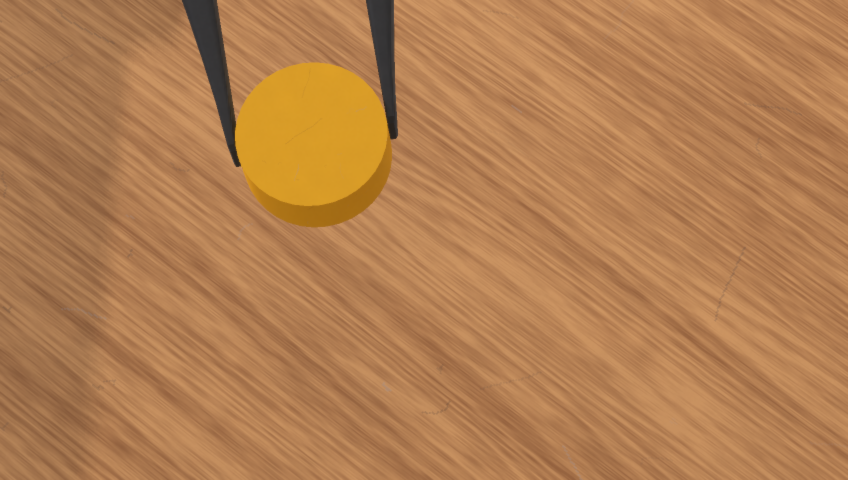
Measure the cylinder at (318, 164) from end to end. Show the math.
Real size ≈ 5.0 cm
Endpoints: (293, 65), (333, 224)
Size in pixels = √((333 - 293)² + (224 - 65)²) = 164 px
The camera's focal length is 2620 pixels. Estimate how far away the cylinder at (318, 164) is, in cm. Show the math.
Depth = focal length × real size / size in pixels = 2620 × 5.0 / 164 = 79.9 cm
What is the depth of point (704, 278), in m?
1.02
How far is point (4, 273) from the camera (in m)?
1.02
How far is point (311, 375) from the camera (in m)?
1.00
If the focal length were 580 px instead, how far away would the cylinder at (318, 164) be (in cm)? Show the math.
Depth = focal length × real size / size in pixels = 580 × 5.0 / 164 = 17.7 cm
